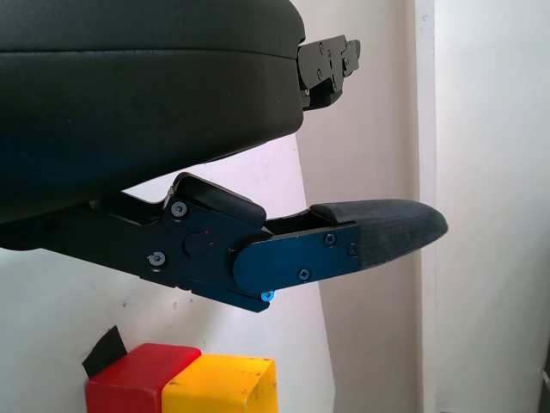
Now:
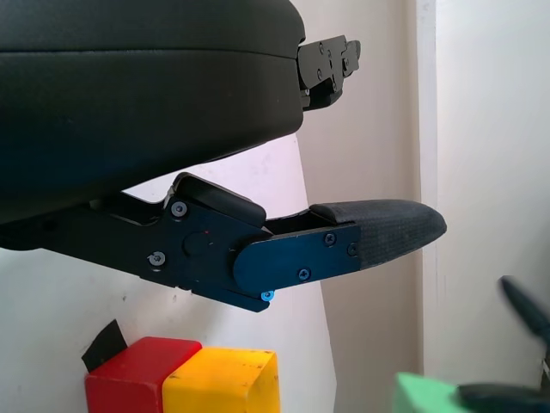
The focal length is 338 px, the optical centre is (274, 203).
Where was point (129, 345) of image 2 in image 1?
[129, 351]
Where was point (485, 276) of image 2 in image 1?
[485, 284]
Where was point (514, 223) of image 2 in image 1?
[513, 230]
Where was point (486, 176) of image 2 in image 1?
[485, 184]
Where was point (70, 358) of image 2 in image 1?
[69, 364]
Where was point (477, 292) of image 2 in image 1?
[477, 300]
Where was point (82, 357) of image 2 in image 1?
[83, 363]
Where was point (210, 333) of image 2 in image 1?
[209, 340]
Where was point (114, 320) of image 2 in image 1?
[115, 326]
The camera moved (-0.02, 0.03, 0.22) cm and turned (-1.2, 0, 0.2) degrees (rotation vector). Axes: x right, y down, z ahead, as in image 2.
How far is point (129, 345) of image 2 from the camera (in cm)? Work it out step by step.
In image 1: (129, 351)
Lens distortion: small
Without the rotation = (129, 351) rotated by (1.2, 0, -0.2) degrees = (131, 343)
Shift in x = 131 − 129 = 2 px, too small to triangulate
Depth ≈ 17.7 cm
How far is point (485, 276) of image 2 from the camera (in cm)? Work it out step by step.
In image 1: (485, 284)
Lens distortion: small
Without the rotation = (485, 284) rotated by (1.2, 0, -0.2) degrees = (484, 276)
Shift in x = 484 − 485 = -1 px, too small to triangulate
Depth ≈ 50.1 cm
